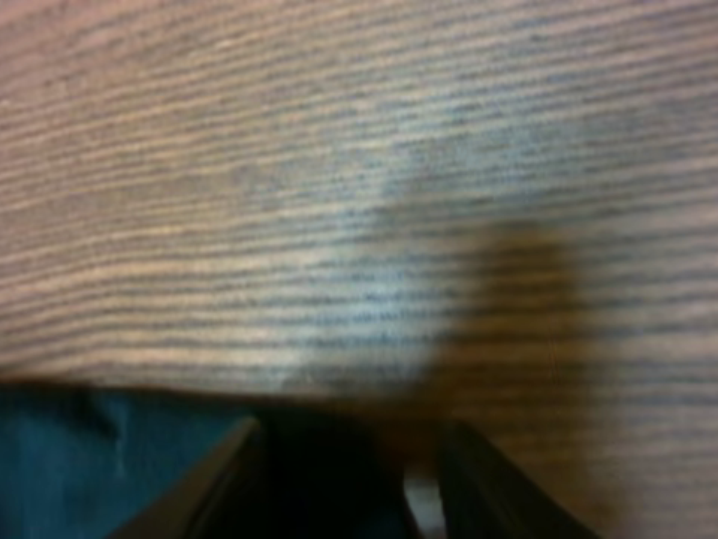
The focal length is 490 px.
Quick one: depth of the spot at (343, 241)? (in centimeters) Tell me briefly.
Maybe 10.7 cm.
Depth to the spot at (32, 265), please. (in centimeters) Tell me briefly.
That's 12.2 cm.
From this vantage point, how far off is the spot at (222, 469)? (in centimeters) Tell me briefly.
That's 7.0 cm.
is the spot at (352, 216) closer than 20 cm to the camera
yes
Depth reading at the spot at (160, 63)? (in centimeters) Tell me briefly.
I'd say 11.5 cm.
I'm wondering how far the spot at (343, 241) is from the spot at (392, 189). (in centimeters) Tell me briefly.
1.6 cm
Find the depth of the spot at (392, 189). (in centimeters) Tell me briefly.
Looks like 10.4 cm.
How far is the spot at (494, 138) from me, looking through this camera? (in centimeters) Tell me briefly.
About 10.0 cm.
